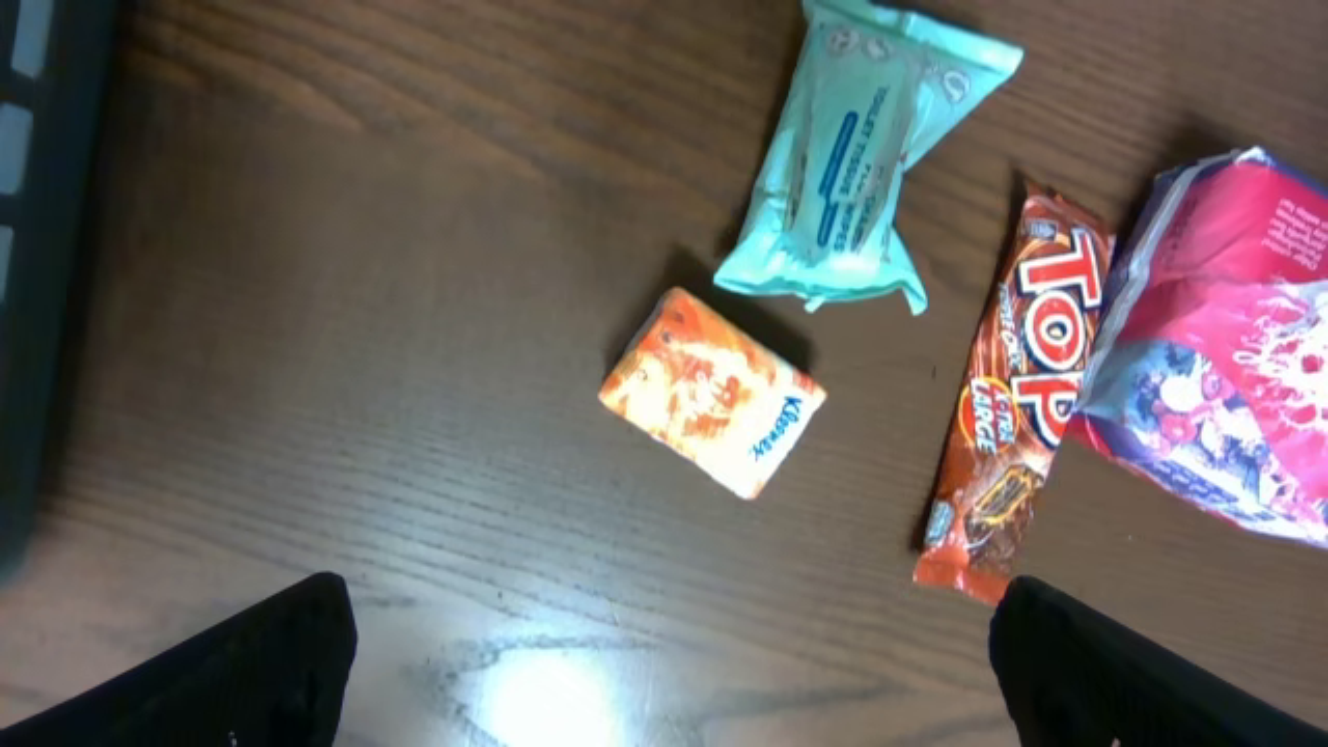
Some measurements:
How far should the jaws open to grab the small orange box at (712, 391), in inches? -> 2.0 inches
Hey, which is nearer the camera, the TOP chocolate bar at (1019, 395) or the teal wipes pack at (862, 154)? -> the teal wipes pack
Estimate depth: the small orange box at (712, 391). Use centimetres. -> 25.6 centimetres
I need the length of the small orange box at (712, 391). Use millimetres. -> 73 millimetres
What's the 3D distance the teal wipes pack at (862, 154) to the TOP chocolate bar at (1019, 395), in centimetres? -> 12.7 centimetres
